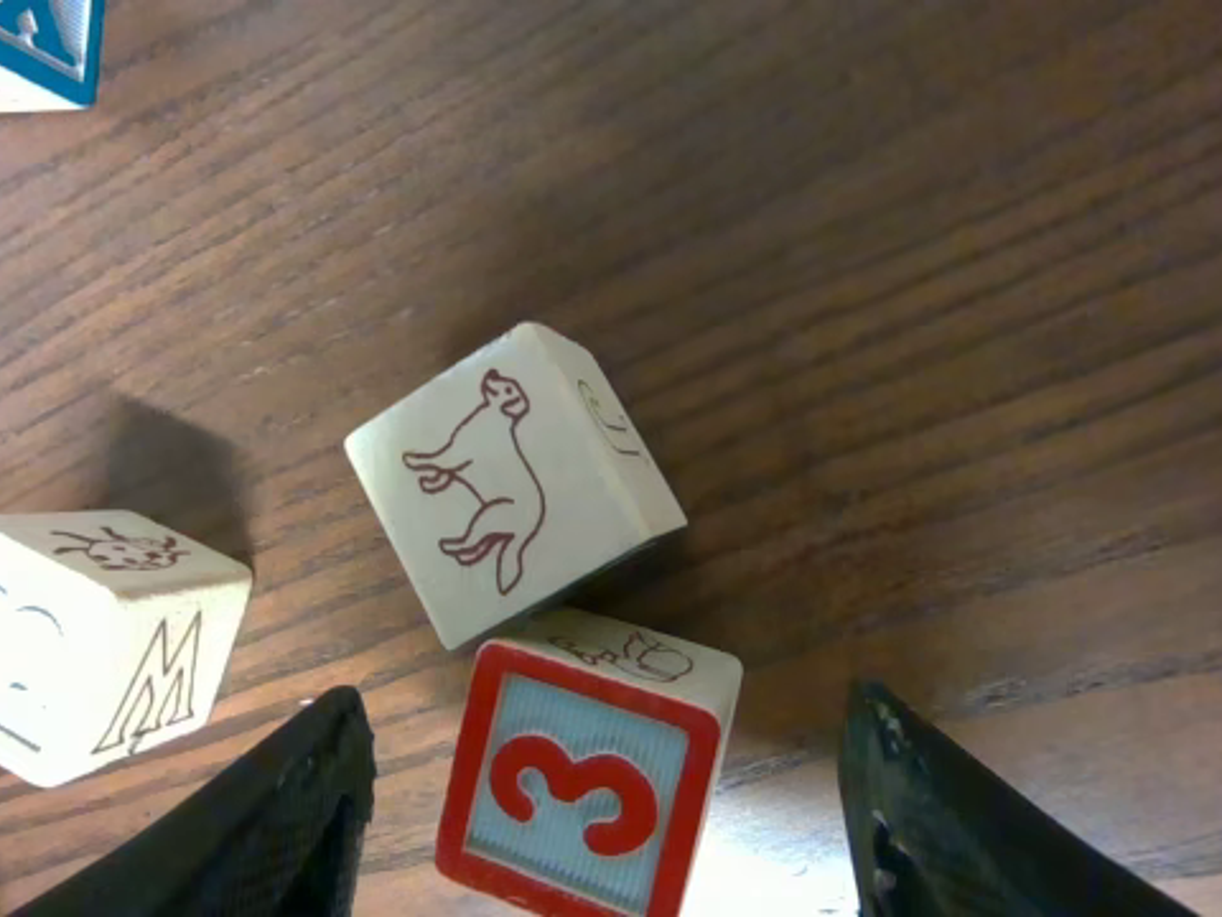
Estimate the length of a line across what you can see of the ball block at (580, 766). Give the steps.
Physical size ≈ 2.9 cm
Edge pixels: (459, 735), (705, 799)
Apparent size = √((705 - 459)² + (799 - 735)²) = 254 px
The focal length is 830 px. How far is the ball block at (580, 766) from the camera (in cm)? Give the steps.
Depth = focal length × physical size / apparent size = 830 × 2.9 / 254 = 9.5 cm
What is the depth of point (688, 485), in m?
0.12
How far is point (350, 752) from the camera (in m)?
0.09
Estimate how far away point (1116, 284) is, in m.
0.11
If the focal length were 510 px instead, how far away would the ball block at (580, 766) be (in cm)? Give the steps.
Depth = focal length × physical size / apparent size = 510 × 2.9 / 254 = 5.8 cm
